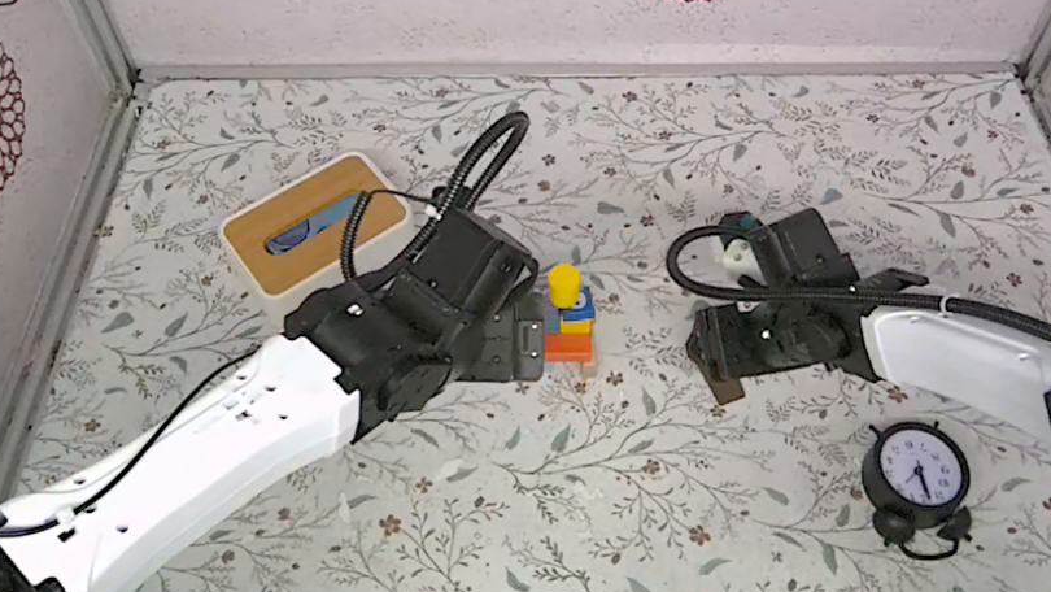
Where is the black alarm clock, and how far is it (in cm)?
(915, 474), 87.5 cm
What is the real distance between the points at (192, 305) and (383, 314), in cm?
52.3
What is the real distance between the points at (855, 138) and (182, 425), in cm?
90.6
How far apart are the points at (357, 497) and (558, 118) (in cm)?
51.4
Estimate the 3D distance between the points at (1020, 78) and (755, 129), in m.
0.38
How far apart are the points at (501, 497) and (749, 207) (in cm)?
43.8
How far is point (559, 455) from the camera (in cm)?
91.9
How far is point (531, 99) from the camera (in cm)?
121.9
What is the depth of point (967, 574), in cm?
84.7
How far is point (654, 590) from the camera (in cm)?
83.8
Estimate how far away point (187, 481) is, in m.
0.47
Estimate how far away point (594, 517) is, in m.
0.88
